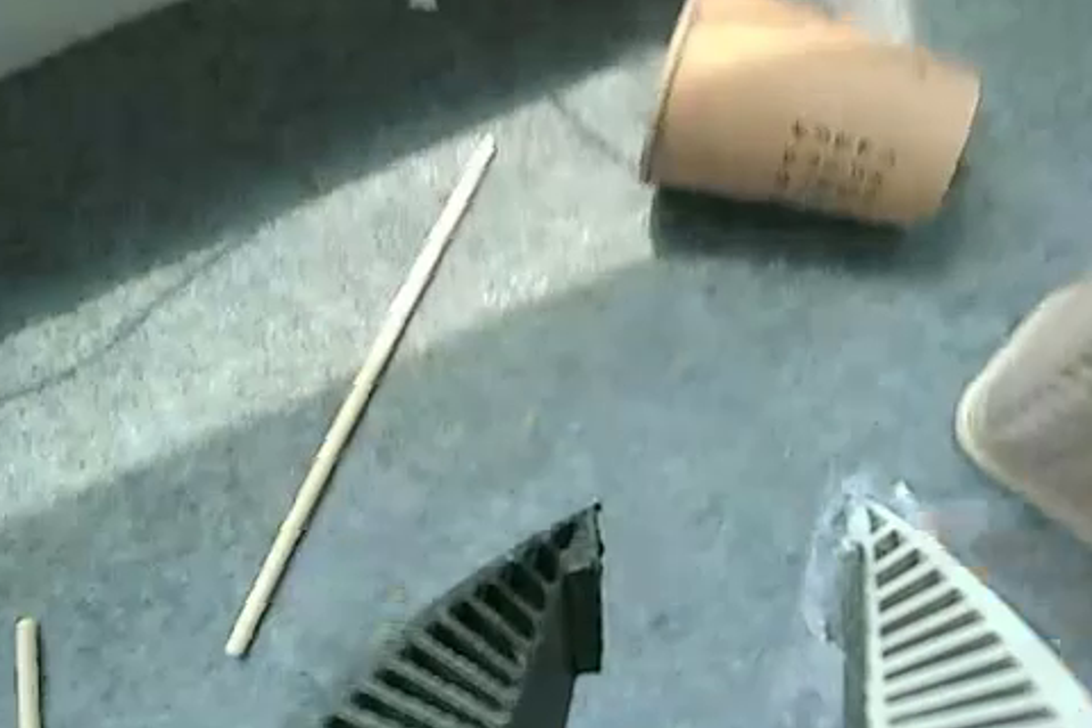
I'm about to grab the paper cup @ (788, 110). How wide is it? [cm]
5.8 centimetres
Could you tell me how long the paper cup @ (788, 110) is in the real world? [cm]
8.7 centimetres
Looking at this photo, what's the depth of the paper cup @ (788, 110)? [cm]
28.9 centimetres
